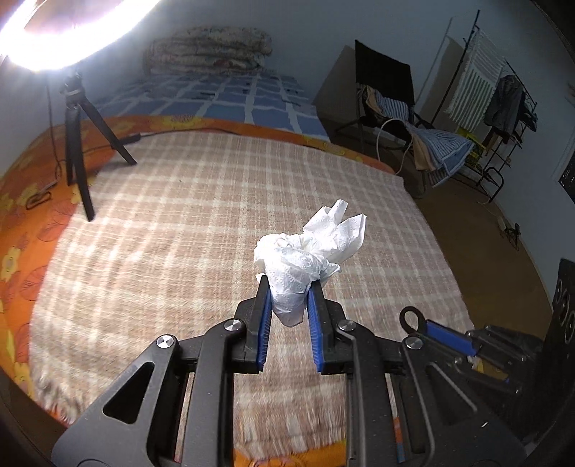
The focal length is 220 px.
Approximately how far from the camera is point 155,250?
0.742ft

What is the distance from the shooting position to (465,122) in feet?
4.272

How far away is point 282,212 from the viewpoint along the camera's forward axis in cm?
32.6

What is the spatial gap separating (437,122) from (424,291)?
5.904ft

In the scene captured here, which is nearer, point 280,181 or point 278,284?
point 278,284

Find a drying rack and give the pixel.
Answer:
(471, 41)

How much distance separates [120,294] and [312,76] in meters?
1.814

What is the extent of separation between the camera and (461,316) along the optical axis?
0.278 meters

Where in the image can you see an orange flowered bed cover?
(21, 230)

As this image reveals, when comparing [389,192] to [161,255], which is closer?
[161,255]

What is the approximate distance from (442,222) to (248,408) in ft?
4.587

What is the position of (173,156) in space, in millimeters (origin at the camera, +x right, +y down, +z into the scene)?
(-204, -126, 345)

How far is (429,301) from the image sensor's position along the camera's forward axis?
0.286m

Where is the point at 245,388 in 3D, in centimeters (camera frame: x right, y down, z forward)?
(-3.8, 14.8, 16.1)

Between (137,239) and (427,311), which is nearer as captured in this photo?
(137,239)

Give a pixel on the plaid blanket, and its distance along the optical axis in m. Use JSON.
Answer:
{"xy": [187, 215], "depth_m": 0.273}

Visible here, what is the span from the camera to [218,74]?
3.295ft

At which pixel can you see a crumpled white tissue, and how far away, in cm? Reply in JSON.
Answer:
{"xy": [308, 259], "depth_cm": 11.9}

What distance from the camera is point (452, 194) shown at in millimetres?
1485

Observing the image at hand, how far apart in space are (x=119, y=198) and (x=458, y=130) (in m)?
2.315

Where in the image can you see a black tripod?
[77, 143]

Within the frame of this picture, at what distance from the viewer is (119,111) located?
1.646ft
